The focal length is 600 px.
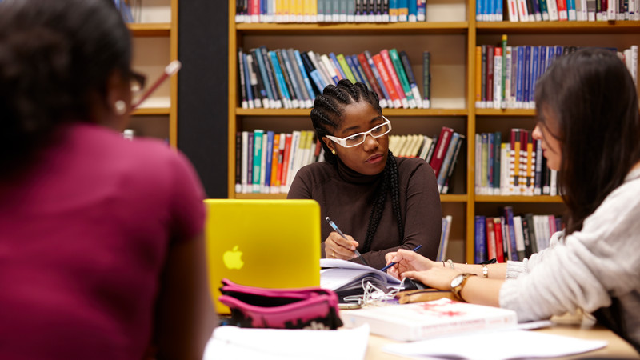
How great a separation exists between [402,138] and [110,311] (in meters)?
2.57

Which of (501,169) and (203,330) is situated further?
(501,169)

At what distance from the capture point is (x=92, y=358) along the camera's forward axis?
0.61m

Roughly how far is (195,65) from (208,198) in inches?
27.5

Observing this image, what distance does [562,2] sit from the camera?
2.97 m

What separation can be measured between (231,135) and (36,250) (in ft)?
8.34

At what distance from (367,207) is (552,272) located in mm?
1129

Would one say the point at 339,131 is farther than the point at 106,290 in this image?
Yes

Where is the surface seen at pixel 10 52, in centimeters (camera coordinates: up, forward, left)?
(13, 59, 31)

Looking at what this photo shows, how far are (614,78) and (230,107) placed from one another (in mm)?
2204

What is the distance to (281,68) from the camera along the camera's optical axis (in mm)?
3105

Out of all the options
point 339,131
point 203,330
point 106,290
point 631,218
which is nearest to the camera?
point 106,290

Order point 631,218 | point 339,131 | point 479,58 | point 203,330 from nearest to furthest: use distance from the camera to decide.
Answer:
1. point 203,330
2. point 631,218
3. point 339,131
4. point 479,58

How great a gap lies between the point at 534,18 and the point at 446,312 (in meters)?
2.29

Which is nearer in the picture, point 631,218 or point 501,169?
point 631,218

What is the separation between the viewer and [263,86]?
3.13m

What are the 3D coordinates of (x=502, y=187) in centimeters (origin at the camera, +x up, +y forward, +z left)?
(-4, 305, -92)

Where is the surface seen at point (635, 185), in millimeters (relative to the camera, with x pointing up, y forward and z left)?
(-9, 1096, -576)

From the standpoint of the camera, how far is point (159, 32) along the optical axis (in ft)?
10.6

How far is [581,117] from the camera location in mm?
1184

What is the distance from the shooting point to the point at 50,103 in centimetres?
61

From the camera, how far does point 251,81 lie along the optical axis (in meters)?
3.13

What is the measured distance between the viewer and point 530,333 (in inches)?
42.5
